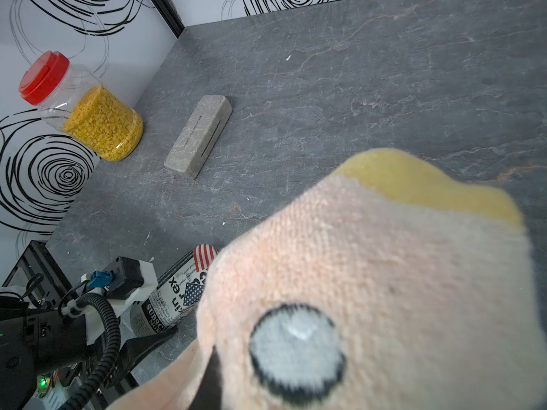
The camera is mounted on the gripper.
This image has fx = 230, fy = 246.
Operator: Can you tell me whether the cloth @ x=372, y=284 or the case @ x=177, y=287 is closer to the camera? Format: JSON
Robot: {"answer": "cloth"}
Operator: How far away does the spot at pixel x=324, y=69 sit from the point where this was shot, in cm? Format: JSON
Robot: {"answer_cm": 40.4}
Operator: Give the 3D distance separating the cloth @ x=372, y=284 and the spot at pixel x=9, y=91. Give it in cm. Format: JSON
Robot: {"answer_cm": 76.7}
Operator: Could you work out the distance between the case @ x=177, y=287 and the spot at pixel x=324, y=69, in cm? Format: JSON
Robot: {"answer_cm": 40.3}
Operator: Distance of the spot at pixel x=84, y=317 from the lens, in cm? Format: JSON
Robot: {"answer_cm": 23.2}
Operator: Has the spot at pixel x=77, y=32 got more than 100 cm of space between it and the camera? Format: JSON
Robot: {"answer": false}
